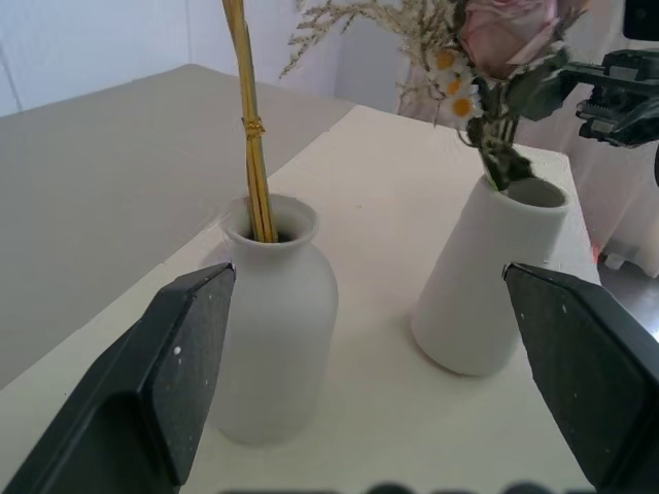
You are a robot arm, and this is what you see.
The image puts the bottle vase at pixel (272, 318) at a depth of 18.4 centimeters.
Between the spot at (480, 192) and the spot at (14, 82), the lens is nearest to the spot at (480, 192).
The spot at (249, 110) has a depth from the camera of 17.0 centimeters.
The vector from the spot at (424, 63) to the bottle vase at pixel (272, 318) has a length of 16.1 centimeters.
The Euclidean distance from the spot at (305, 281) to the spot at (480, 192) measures 12.4 centimeters.
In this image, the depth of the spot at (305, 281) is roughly 19.4 centimeters.
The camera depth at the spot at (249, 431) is 22.9 centimeters.
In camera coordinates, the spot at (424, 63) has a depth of 22.3 centimeters.
